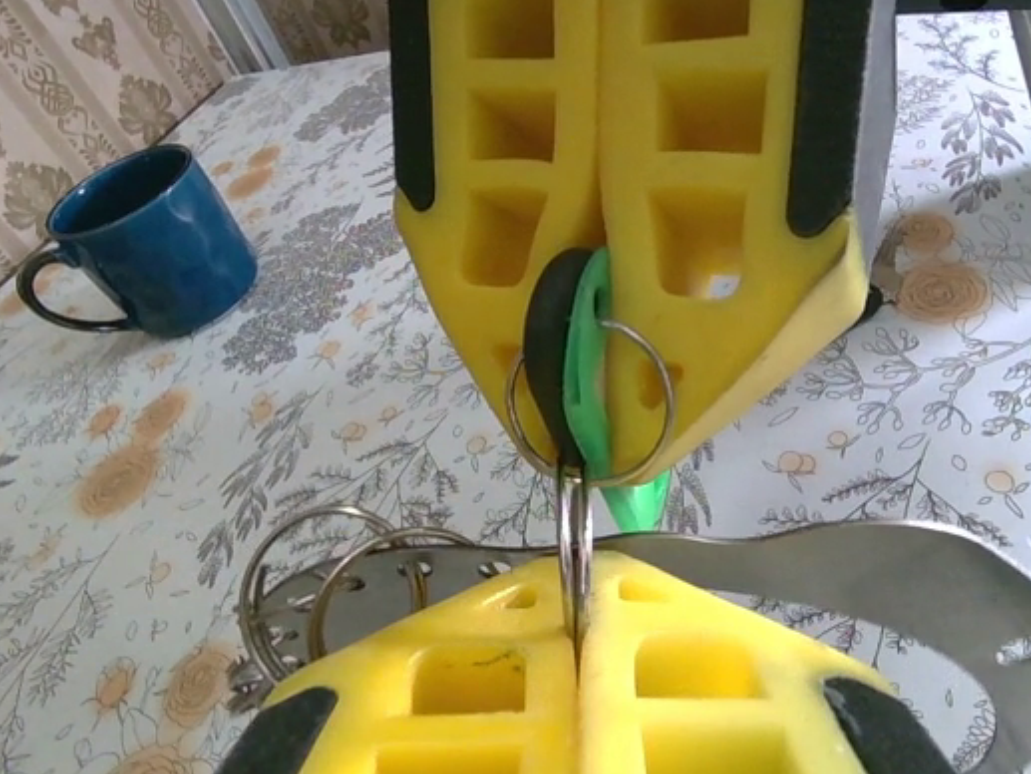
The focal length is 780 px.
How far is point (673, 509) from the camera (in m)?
0.290
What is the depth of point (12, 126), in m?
0.619
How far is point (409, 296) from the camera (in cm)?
43.4
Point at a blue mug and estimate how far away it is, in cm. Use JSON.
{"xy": [144, 226], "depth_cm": 41.5}
